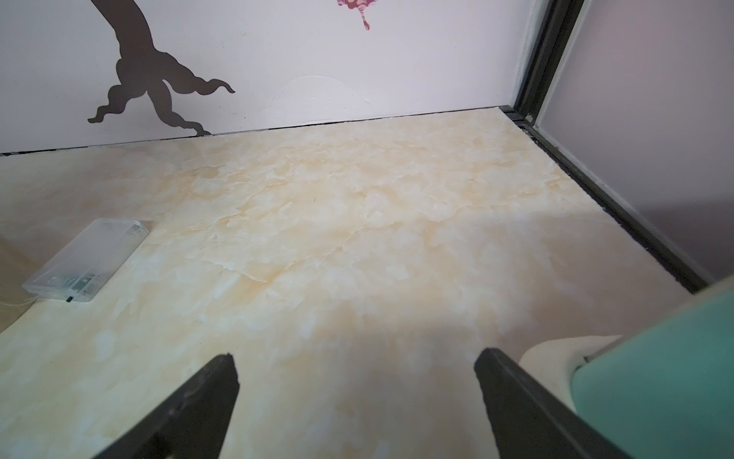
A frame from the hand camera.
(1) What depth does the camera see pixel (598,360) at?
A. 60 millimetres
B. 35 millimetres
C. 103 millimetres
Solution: C
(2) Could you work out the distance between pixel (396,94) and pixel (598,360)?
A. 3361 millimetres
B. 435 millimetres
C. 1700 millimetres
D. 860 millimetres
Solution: B
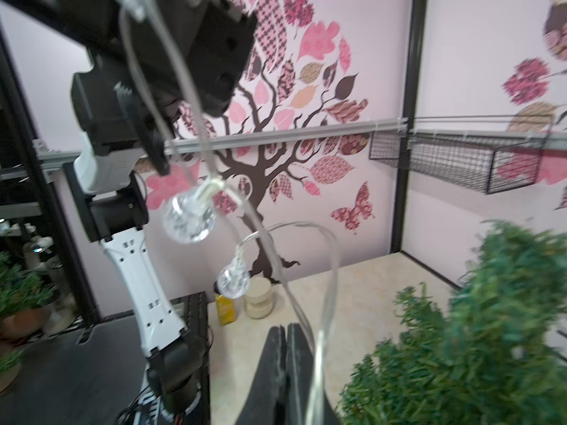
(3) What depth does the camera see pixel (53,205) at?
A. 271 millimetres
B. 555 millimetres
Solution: B
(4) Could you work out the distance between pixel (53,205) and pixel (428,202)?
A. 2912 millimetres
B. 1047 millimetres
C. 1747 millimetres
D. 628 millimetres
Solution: B
